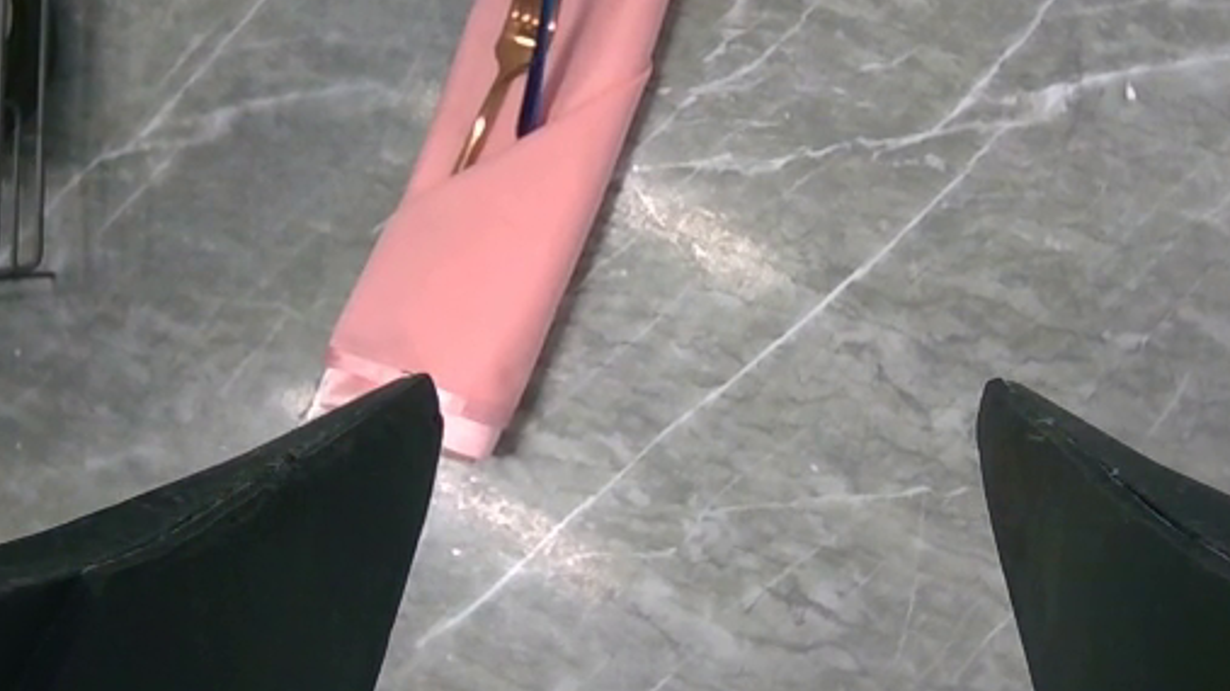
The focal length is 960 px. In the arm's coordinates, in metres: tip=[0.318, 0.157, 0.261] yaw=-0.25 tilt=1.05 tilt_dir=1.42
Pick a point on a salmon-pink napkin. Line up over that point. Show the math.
Salmon-pink napkin: pixel (462, 284)
Spot straight below the gripper: (826, 432)
Gap right in the image ≈ -0.149 m
Gap up in the image ≈ 0.060 m
Image right, in the arm's axes = (cos(yaw), sin(yaw)) = (cos(-0.25), sin(-0.25)) = (0.969, -0.247)
Image up, in the arm's axes = (-sin(yaw), cos(yaw)) = (0.247, 0.969)
Move = gap right × image right + gap up × image up = -0.149 × (0.969, -0.247) + 0.060 × (0.247, 0.969) = (-0.130, 0.095) m
New position = tip + move = (0.318, 0.157) + (-0.130, 0.095) = (0.188, 0.252) m
Length of the move = √((-0.130)² + 0.095²) = 0.161 m
Lined up already (within 0.02 m)? 0.161 ≥ 0.02, so no
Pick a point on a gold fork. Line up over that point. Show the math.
Gold fork: pixel (520, 30)
Spot straight below the gripper: (826, 432)
Gap right in the image ≈ -0.133 m
Gap up in the image ≈ 0.176 m
Image right, in the arm's axes = (cos(yaw), sin(yaw)) = (cos(-0.25), sin(-0.25)) = (0.969, -0.247)
Image up, in the arm's axes = (-sin(yaw), cos(yaw)) = (0.247, 0.969)
Move = gap right × image right + gap up × image up = -0.133 × (0.969, -0.247) + 0.176 × (0.247, 0.969) = (-0.085, 0.203) m
New position = tip + move = (0.318, 0.157) + (-0.085, 0.203) = (0.233, 0.360) m
Length of the move = √((-0.085)² + 0.203²) = 0.220 m
Lined up already (within 0.02 m)? 0.220 ≥ 0.02, so no
